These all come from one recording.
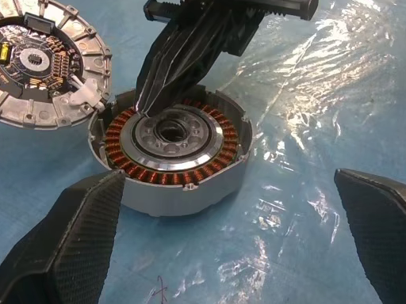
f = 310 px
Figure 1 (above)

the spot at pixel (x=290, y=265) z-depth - 6.2 inches.
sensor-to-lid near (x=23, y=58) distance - 6.8 inches.
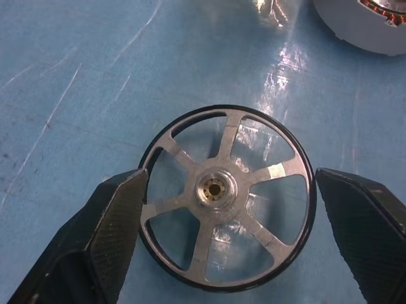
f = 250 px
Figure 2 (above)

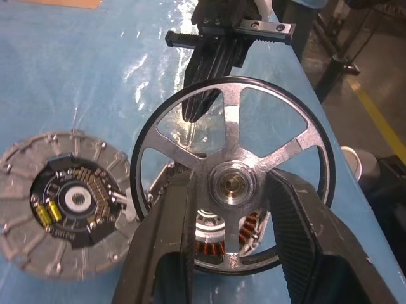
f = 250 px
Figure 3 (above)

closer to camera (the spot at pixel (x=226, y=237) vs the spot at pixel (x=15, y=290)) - The spot at pixel (x=226, y=237).
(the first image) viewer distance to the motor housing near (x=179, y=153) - 6.6 inches.
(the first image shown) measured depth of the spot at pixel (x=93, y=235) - 2.9 inches.
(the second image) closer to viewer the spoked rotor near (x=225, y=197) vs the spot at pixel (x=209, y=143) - The spoked rotor near (x=225, y=197).
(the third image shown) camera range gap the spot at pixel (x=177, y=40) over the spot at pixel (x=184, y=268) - 6.2 inches.
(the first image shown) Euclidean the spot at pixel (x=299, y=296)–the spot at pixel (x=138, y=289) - 3.0 inches.
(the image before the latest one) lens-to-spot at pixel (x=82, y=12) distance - 6.7 inches.
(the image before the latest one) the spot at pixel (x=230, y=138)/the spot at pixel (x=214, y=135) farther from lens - The spot at pixel (x=214, y=135).
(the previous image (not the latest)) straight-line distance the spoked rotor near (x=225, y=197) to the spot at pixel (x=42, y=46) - 6.2 inches.
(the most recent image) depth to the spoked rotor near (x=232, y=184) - 3.8 inches.
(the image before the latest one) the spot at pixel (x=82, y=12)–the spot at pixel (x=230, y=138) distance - 5.7 inches.
